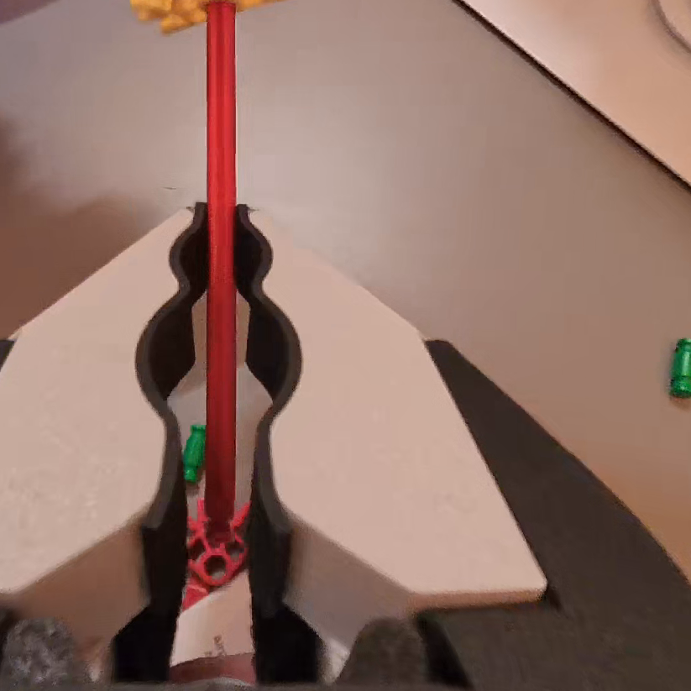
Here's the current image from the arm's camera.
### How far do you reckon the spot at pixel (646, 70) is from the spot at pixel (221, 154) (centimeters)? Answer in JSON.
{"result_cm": 20.0}

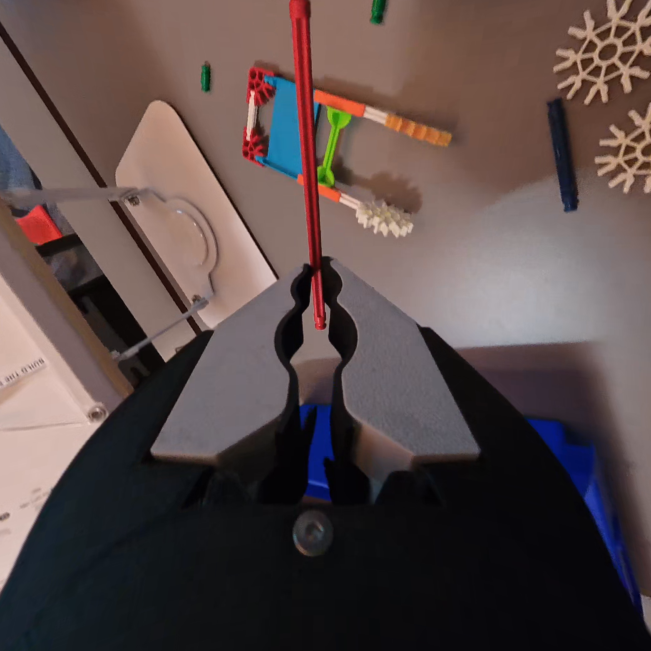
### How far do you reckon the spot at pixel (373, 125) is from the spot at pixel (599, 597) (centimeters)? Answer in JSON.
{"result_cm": 22.9}

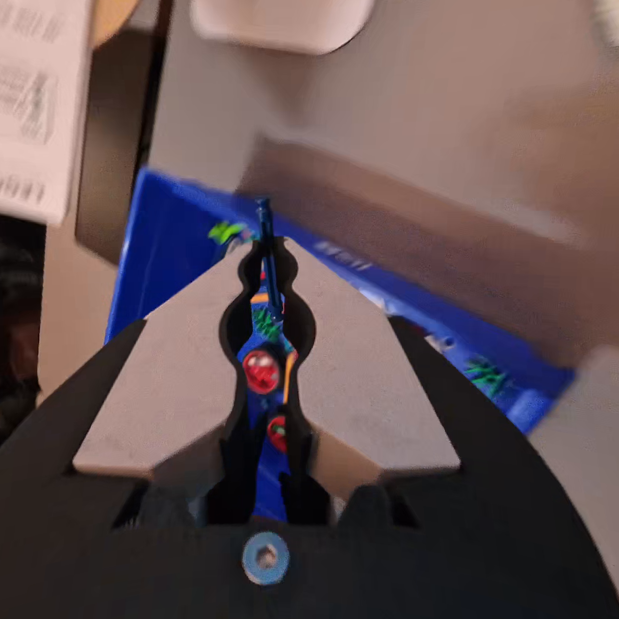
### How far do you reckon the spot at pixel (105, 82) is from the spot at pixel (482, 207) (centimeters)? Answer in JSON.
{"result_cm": 40.0}

